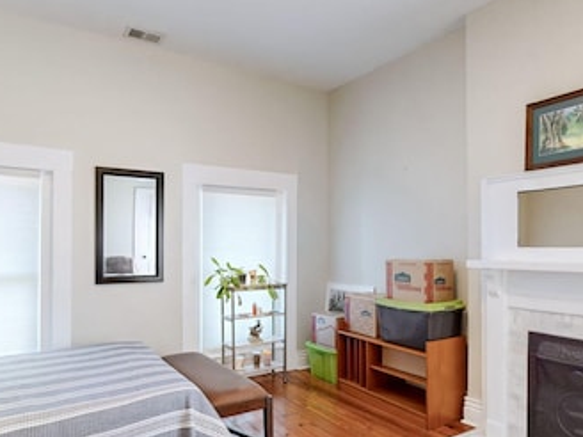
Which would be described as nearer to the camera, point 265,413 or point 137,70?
point 265,413

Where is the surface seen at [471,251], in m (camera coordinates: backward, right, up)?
(-2.93, 1.21, -0.23)

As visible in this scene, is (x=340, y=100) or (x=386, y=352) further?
(x=340, y=100)

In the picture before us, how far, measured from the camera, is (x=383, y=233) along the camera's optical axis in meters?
3.82

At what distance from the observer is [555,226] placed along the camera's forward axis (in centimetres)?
245

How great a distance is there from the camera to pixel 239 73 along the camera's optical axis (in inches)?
157

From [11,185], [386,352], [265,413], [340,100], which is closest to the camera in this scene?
[265,413]

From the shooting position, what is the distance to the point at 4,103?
298cm

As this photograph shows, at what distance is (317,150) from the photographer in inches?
174

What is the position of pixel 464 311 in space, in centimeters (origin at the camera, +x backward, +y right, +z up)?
(-310, 124, -67)

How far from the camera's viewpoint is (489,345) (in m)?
2.66

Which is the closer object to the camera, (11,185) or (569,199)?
(569,199)

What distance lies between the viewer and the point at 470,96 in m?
3.00

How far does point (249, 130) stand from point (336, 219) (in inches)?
47.3

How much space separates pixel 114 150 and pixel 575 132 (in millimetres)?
3014

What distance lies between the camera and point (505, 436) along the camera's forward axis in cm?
253

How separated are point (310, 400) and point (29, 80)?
3.08 m

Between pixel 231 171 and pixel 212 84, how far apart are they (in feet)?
2.46

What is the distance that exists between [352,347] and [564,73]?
7.90 ft

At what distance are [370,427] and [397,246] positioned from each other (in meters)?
1.47

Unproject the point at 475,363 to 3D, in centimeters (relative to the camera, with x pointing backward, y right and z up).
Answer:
(-286, 122, -97)

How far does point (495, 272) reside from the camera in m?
2.64

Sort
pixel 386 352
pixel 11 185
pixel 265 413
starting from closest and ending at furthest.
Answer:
pixel 265 413 → pixel 11 185 → pixel 386 352
